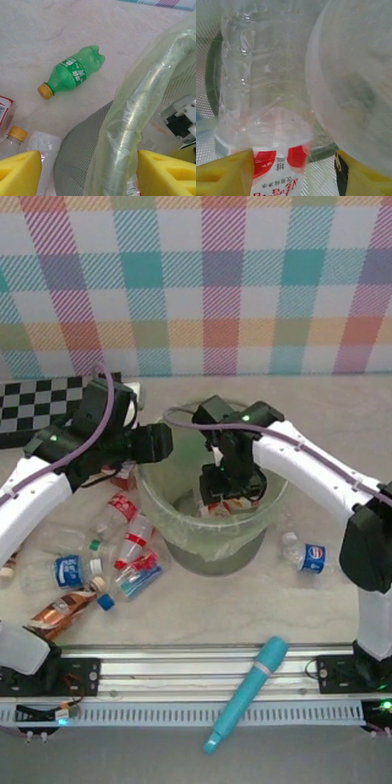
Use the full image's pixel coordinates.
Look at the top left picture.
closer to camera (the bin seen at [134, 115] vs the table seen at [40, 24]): the bin
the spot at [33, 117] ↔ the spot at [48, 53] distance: 15.2 cm
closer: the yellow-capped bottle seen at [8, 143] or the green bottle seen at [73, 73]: the yellow-capped bottle
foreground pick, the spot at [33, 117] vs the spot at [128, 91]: the spot at [128, 91]
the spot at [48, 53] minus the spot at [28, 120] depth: 5.5 cm
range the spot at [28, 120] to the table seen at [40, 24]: 23.3 cm
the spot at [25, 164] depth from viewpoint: 7.0 cm
